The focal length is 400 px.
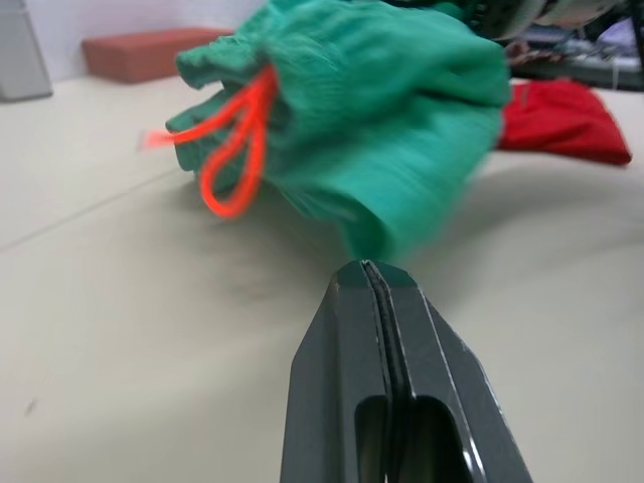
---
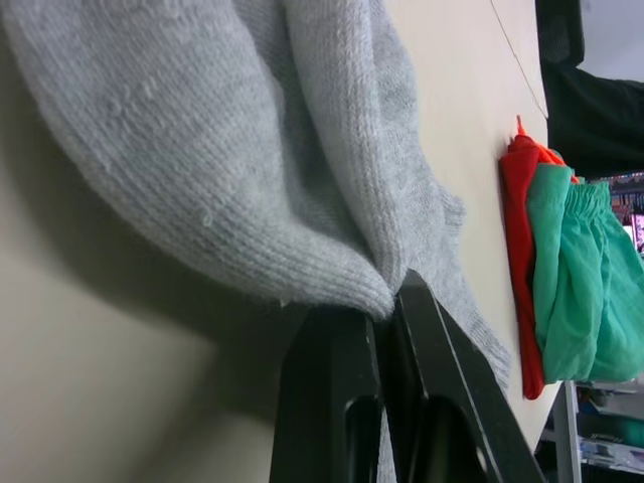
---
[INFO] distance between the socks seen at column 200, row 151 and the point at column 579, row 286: 0.339 m.
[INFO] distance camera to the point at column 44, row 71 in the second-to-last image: 0.506 m.
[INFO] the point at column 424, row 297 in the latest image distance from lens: 0.072 m.
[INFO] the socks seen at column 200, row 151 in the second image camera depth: 0.056 m.
